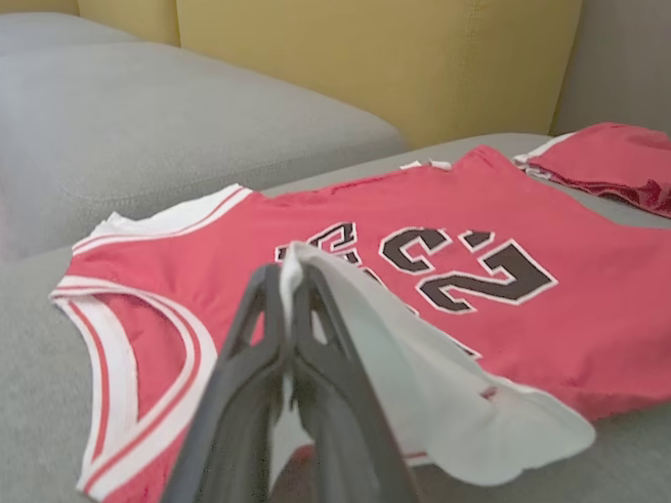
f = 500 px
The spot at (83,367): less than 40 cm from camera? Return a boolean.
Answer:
true
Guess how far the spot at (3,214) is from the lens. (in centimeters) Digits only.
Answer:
118.6
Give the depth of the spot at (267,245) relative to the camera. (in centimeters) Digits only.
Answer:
36.2
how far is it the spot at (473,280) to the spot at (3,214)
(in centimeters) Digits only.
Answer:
126.9
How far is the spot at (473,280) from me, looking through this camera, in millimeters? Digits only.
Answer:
331
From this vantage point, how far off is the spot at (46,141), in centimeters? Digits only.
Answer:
67.1
